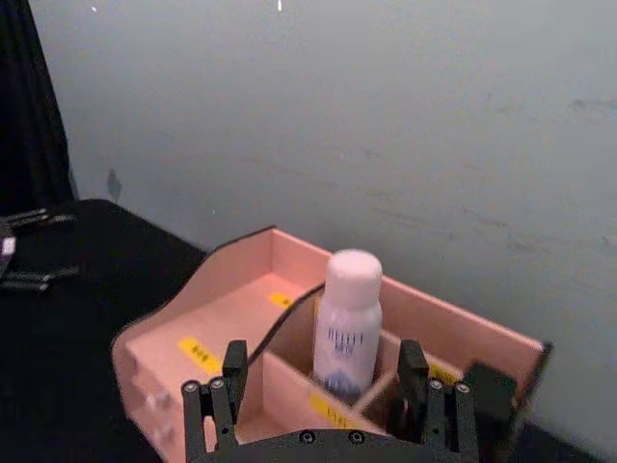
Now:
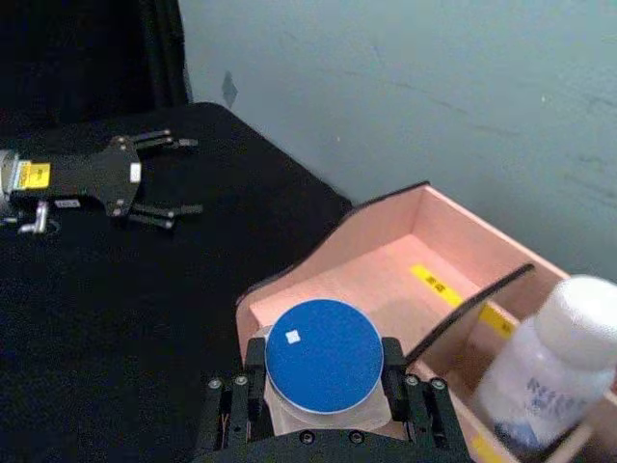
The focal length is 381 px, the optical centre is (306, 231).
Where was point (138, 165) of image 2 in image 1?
[12, 239]
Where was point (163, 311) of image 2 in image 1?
[44, 384]
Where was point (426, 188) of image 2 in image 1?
[273, 231]
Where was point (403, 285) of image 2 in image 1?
[263, 309]
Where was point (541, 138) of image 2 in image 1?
[348, 184]
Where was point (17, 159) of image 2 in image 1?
out of view
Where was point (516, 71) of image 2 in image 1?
[321, 141]
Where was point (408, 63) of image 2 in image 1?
[253, 144]
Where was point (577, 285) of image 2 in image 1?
[340, 256]
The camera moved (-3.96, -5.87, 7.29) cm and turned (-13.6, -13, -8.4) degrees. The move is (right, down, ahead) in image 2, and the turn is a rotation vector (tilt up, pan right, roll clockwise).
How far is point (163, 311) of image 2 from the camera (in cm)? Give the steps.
Same point in image 1: (44, 384)
Lens distortion: small
With the camera's turn undone = (44, 384) rotated by (13.6, 13, 8.4) degrees = (155, 248)
Disparity in y = 248 - 311 = -63 px
Pixels from centre = 248 - 231 = 17 px
Depth = (focal length × move down - pixels from centre × move ahead) / disparity = (381 × (-5.87) - 17 × 7.29) / (-63) = (-2236.47 - 123.93) / (-63) = -2360.4 / (-63) = 37.5 cm
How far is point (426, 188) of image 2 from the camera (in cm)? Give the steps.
Same point in image 1: (273, 231)
Lens distortion: small
With the camera's turn undone = (273, 231) rotated by (13.6, 13, 8.4) degrees = (368, 140)
Disparity in x = 368 - 426 = -58 px
Pixels from centre = 368 - 306 = 62 px
Depth = (focal length × move right - pixels from centre × move ahead) / disparity = (381 × (-3.96) - 62 × 7.29) / (-58) = (-1508.76 - 451.98) / (-58) = -1960.74 / (-58) = 33.8 cm
